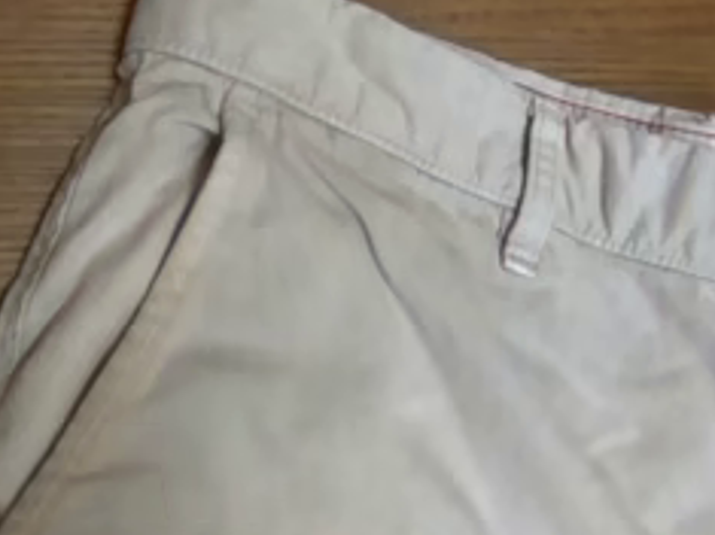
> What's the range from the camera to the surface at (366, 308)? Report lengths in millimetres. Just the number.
303
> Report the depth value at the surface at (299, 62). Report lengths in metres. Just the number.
0.303
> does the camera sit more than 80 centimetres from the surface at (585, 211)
no
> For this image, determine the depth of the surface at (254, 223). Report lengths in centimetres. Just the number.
29.5
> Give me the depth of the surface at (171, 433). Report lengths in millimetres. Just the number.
282
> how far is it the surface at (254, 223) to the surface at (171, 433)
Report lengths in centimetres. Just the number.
6.6
